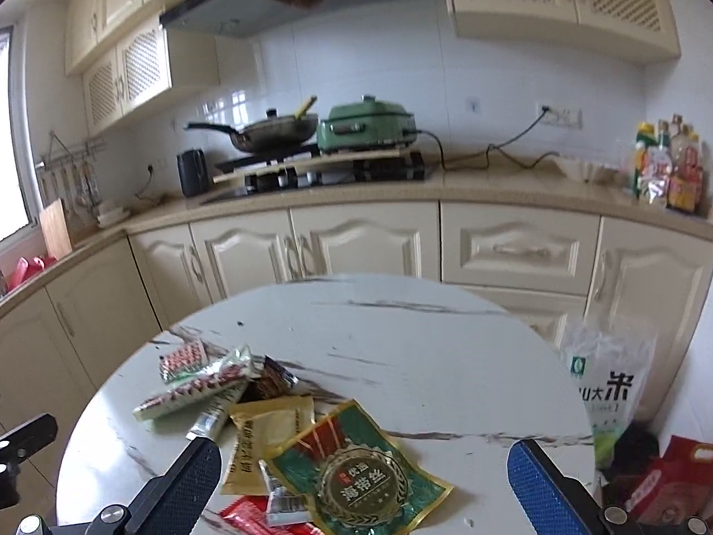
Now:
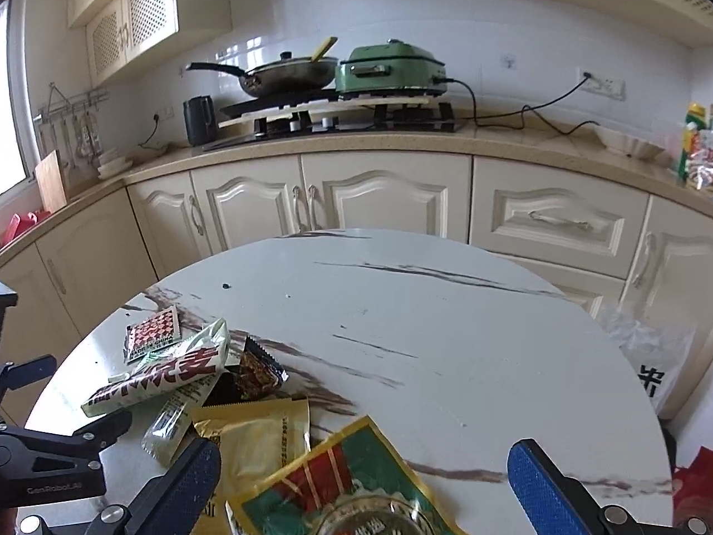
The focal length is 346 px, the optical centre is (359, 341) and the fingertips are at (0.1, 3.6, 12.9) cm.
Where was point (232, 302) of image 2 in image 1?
[247, 336]
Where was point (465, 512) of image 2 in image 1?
[425, 458]
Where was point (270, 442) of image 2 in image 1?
[288, 424]
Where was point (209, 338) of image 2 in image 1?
[237, 358]
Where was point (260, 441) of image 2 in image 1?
[280, 423]
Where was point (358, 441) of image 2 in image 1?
[348, 414]
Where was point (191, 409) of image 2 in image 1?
[227, 406]
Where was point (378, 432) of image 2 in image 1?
[361, 409]
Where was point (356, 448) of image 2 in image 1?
[347, 419]
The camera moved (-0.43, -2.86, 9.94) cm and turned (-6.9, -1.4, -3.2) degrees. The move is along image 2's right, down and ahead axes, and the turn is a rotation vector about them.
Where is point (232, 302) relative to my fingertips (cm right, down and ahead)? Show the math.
Same point in image 1: (247, 336)
Lens distortion: small
Corrected for the turn = (247, 336) rotated by (6.9, 1.4, 3.2) degrees = (257, 288)
Shift in x = 257 − 232 = 25 px
Pixels from centre = 257 − 359 = -102 px
Depth = (focal length × move right − pixels from centre × move ahead) ÷ shift = (346 × (-0.43) − (-102) × 9.94) ÷ 25 = (-148.78 − (-1013.88)) ÷ 25 = 865.1 ÷ 25 = 34.6 cm
Right of the camera ≈ -13.5 cm
Down from the camera ≈ -4.1 cm
Offset = (right, down, depth) − fingertips = (-13.5, -4.1, 34.6) − (0.1, 3.6, 12.9) = (-13.6, -7.7, 21.7) cm
Between the fingers? no
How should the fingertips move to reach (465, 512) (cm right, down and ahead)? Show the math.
Same point in image 1: (425, 458)
Lens distortion: too large to triangulate
Depth ≈ 16.2 cm
Right of the camera ≈ 5.6 cm
Down from the camera ≈ 9.1 cm
Offset = (right, down, depth) − fingertips = (5.6, 9.1, 16.2) − (0.1, 3.6, 12.9) = (5.5, 5.5, 3.3) cm
Between the fingers? no
